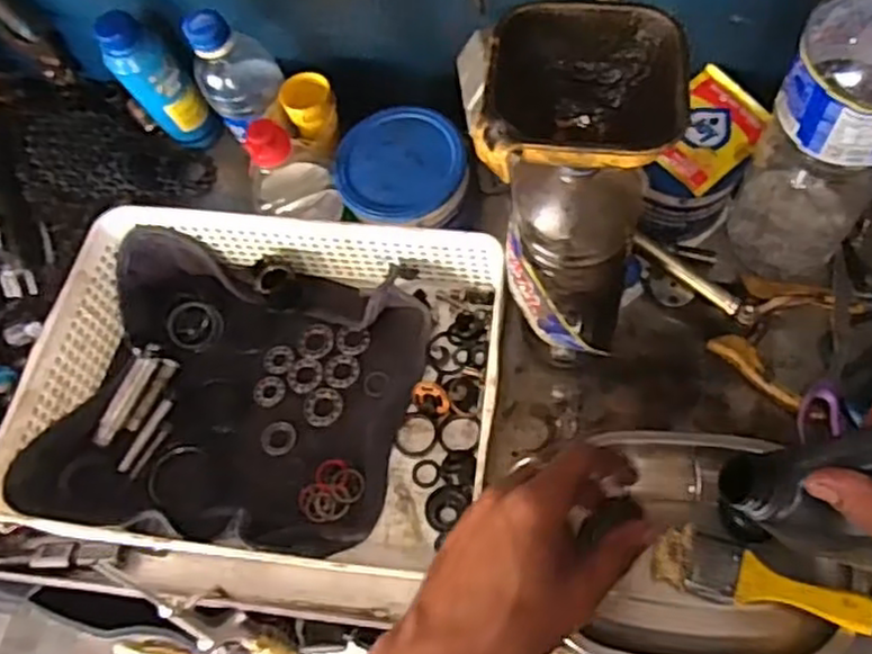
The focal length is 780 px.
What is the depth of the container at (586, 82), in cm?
38.4
